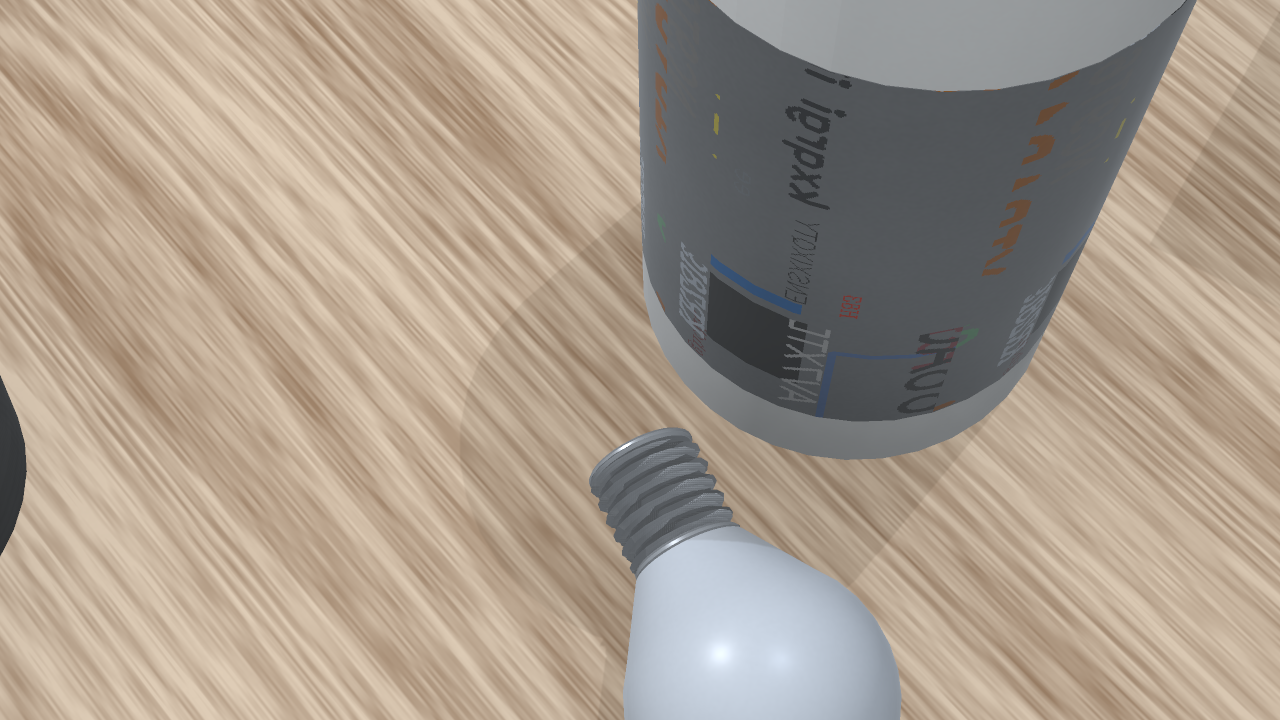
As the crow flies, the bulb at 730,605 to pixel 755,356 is 40 millimeters.
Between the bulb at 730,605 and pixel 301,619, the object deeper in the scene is pixel 301,619.
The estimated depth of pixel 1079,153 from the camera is 195 millimeters.
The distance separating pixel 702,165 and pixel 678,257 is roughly 30 millimeters.
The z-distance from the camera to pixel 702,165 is 209 millimeters.
